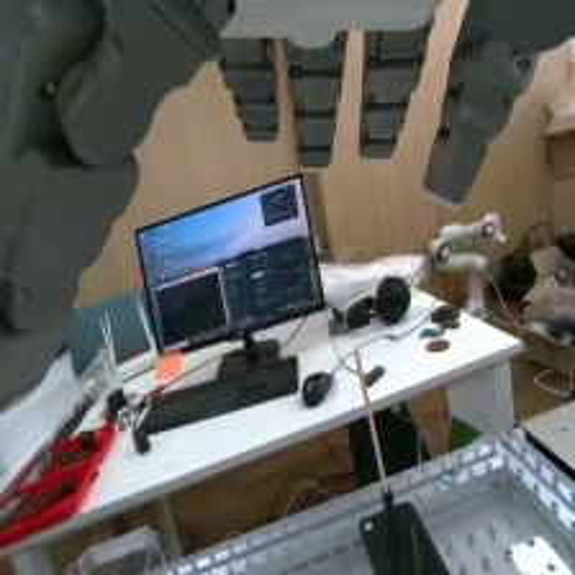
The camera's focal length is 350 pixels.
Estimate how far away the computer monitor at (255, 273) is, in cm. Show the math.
Physical size ≈ 54.2 cm
Endpoints: (147, 296), (318, 261)
Size in pixels = √((318 − 147)² + (296 − 261)²) = 175 px
Depth = focal length × physical size / size in pixels = 350 × 54.2 / 175 = 108.4 cm
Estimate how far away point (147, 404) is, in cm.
106.4
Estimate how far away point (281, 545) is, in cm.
44.0
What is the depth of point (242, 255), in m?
1.088
